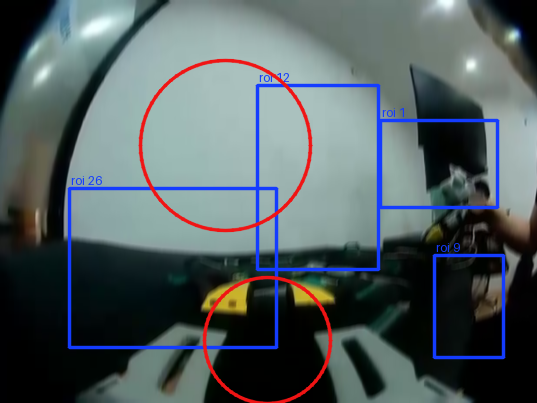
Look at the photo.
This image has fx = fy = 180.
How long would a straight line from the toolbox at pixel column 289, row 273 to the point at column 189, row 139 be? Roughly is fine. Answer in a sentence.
It's about 575 mm.
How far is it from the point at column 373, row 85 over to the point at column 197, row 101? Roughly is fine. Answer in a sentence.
I get 1840 mm.
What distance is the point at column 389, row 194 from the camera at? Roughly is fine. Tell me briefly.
Approximately 1347 mm.
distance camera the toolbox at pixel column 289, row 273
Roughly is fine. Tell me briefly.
298 mm.
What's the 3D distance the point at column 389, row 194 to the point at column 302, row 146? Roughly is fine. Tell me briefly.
Close to 1018 mm.
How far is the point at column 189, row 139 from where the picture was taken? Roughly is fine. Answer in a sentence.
The point at column 189, row 139 sits about 612 mm away.
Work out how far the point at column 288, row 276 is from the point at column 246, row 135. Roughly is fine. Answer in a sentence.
The distance is about 612 mm.
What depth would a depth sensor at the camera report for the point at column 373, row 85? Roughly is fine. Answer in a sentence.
The point at column 373, row 85 sits about 1455 mm away.
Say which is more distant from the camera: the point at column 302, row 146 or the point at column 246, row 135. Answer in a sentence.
The point at column 302, row 146 is the farther one.
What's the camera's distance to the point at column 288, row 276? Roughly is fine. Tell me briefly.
About 281 mm.
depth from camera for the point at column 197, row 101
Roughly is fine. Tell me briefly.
About 629 mm.
